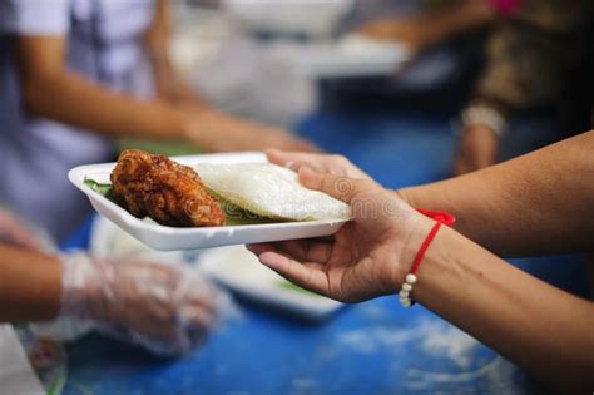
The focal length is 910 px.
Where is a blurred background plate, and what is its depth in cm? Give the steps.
Position in the image: (262, 284)
Opposite edges: (201, 255), (328, 315)
Span in pixels = sqrt((328 - 201)^2 + (315 - 255)^2) = 140 px
Actual span ≈ 12.5 cm
Distance = focal length * actual span / span in pixels = 910 * 12.5 / 140 = 81.2 cm
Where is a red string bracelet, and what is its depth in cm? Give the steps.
Position in the image: (421, 252)
Opposite edges: (401, 304), (440, 212)
Span in pixels = sqrt((440 - 401)^2 + (304 - 212)^2) = 100 px
Actual span ≈ 6.7 cm
Distance = focal length * actual span / span in pixels = 910 * 6.7 / 100 = 61.0 cm
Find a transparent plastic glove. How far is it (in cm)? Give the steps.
Position in the image: (140, 301)
Opposite edges: (63, 282), (216, 320)
Span in pixels = sqrt((216 - 63)^2 + (320 - 282)^2) = 158 px
Actual span ≈ 12.8 cm
Distance = focal length * actual span / span in pixels = 910 * 12.8 / 158 = 73.7 cm
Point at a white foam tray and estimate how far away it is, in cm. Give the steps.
Position in the image: (196, 235)
Opposite edges: (68, 177), (333, 232)
Span in pixels = sqrt((333 - 68)^2 + (232 - 177)^2) = 271 px
Actual span ≈ 17.0 cm
Distance = focal length * actual span / span in pixels = 910 * 17.0 / 271 = 57.1 cm
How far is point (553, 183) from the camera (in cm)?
64.2
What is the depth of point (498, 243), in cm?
67.3
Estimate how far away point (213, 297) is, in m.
0.783
